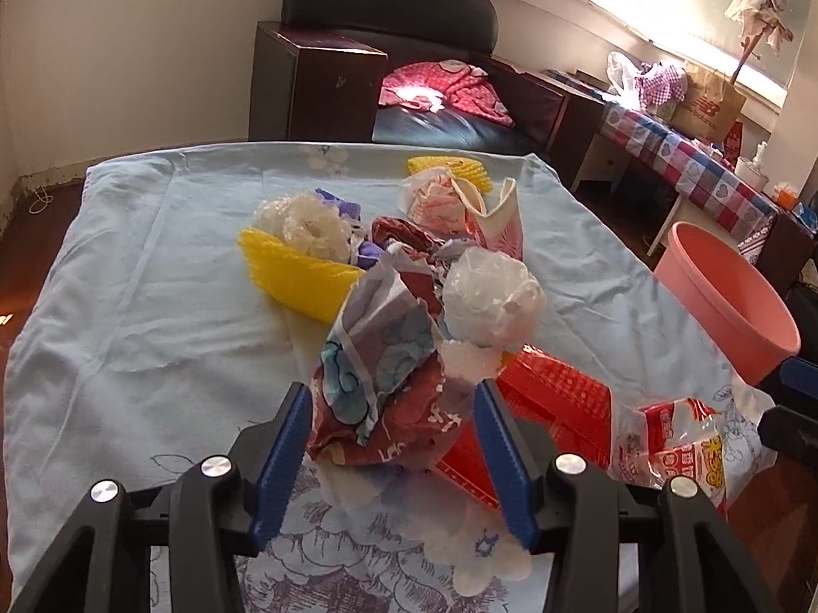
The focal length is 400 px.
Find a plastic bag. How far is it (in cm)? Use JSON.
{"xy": [493, 302], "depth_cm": 20.3}
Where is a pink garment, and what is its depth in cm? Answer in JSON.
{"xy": [428, 86], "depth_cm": 111.7}
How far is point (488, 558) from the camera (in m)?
0.14
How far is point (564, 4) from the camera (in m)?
1.39
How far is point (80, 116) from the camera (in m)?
0.96
